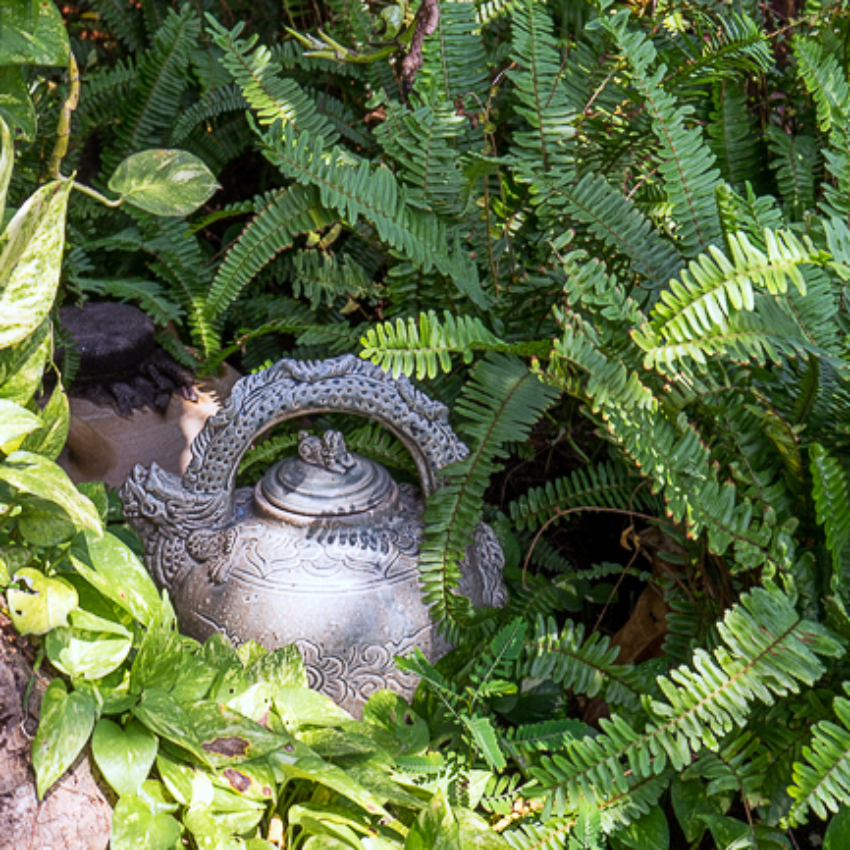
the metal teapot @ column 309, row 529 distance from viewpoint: 112.9 centimeters
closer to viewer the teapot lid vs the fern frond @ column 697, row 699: the fern frond
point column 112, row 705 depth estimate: 90.2 centimeters
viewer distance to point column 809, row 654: 96.9 centimeters
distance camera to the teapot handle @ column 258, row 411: 110.6 centimeters
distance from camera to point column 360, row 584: 110.8 centimeters
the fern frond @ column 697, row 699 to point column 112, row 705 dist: 38.8 centimeters
